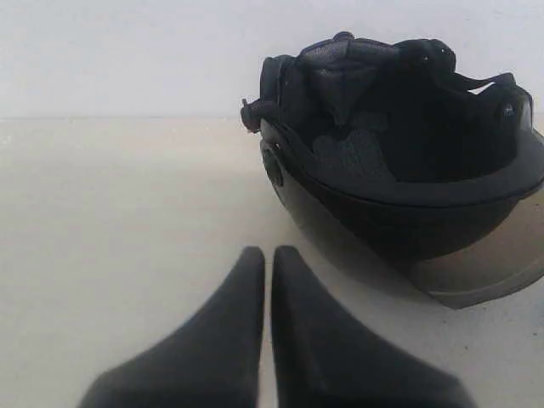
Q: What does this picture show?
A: A black, helmet-like object with straps rests upside down on a pale surface, with dark gripper fingers at the bottom of the view.
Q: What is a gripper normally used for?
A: It is used to grasp and hold objects so they can be moved.
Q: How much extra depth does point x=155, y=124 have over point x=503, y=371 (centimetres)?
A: 36.1 cm.
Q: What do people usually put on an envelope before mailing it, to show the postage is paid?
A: A postage stamp
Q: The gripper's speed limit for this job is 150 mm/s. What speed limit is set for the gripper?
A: The gripper's speed limit is 150 mm/s.
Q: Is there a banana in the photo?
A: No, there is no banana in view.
